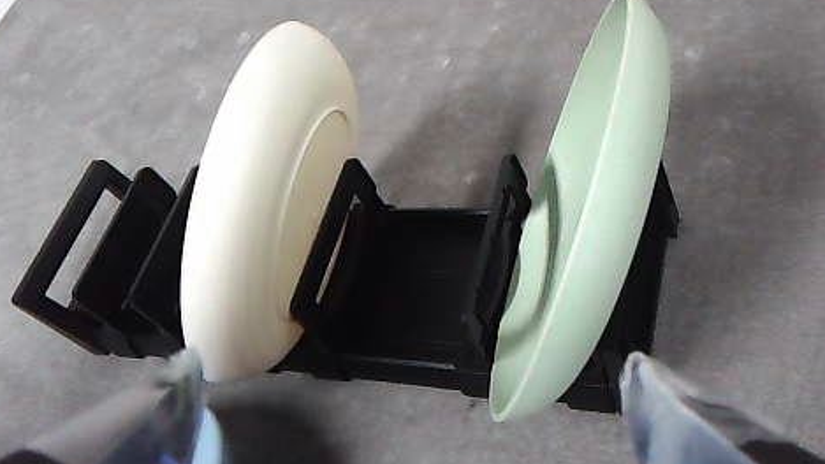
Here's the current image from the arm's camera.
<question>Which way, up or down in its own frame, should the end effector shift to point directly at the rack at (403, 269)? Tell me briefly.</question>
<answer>The gripper should go down.</answer>
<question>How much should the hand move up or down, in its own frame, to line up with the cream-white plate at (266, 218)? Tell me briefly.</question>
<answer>The gripper should go 5.5 centimetres down.</answer>
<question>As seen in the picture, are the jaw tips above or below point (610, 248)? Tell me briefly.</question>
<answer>In the picture, the jaw tips are below point (610, 248).</answer>
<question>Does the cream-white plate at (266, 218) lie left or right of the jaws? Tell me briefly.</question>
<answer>Going by the photo, left.</answer>
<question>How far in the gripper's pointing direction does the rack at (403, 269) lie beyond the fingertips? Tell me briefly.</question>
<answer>33.8 centimetres.</answer>
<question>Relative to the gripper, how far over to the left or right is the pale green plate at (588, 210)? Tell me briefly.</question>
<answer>Estimate: 5.8 centimetres to the right.</answer>
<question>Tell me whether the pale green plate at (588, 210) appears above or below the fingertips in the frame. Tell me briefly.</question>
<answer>In the frame, the pale green plate at (588, 210) is above the fingertips.</answer>
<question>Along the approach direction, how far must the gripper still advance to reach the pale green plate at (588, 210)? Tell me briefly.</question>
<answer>13.5 centimetres from the fingertips.</answer>
